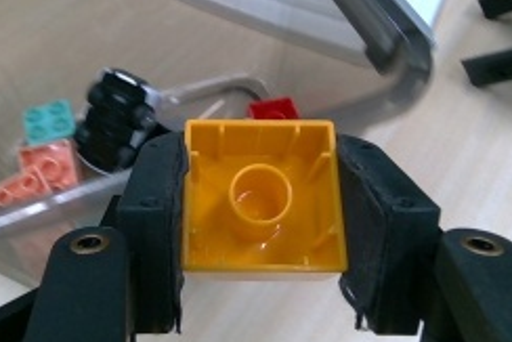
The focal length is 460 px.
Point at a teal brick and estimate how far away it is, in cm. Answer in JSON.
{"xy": [47, 120], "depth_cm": 30.7}
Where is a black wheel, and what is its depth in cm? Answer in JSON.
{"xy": [114, 114], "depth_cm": 28.6}
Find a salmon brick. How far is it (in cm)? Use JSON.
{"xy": [34, 173], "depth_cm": 26.6}
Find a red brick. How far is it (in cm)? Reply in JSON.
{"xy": [273, 108], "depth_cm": 31.3}
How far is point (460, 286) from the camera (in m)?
0.06
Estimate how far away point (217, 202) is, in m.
0.10
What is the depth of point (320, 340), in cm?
25.2
